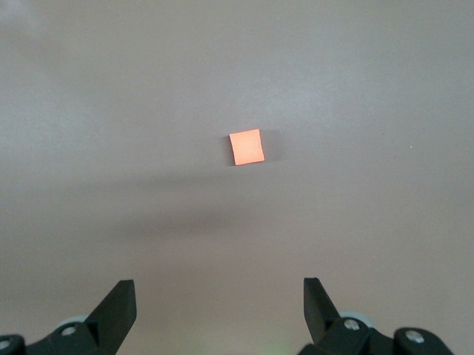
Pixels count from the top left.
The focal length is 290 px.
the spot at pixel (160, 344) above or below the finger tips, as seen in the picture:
below
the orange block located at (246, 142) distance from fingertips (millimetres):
436
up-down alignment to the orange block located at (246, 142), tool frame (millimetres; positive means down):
-84
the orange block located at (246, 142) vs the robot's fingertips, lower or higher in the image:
higher
